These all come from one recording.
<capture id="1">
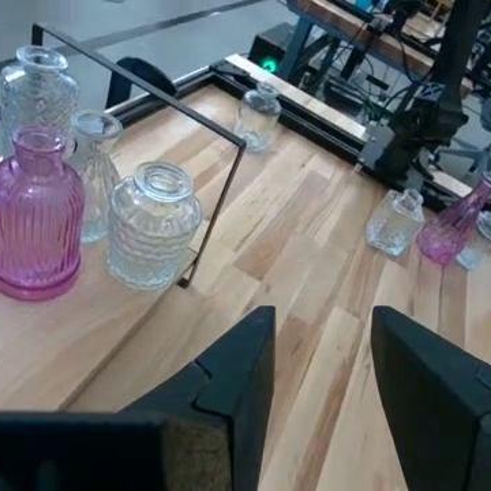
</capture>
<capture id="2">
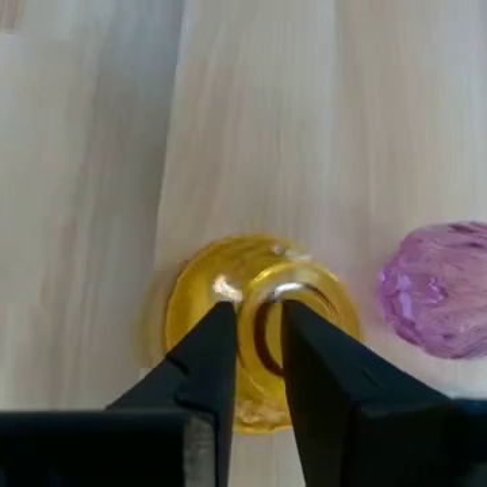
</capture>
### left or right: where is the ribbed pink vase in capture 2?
right

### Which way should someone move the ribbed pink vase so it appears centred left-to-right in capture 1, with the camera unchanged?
right

